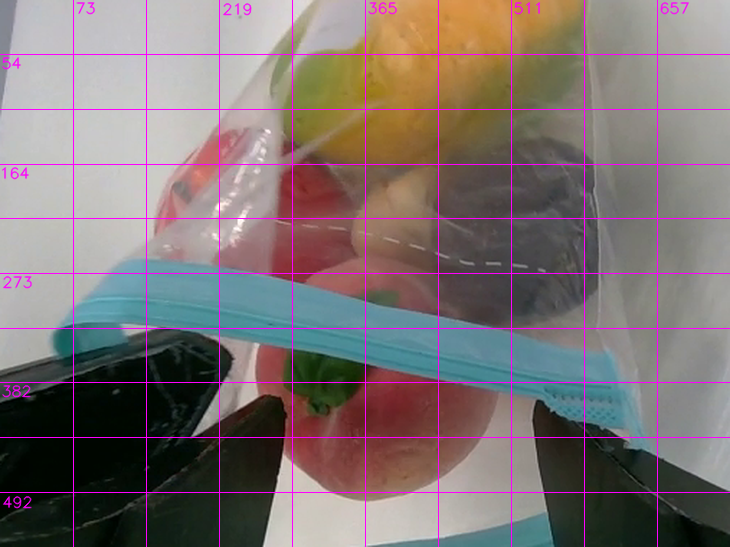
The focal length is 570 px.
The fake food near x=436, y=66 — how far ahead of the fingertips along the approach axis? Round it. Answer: The approach depth from the fingertips to the fake food near x=436, y=66 is about 8 centimeters.
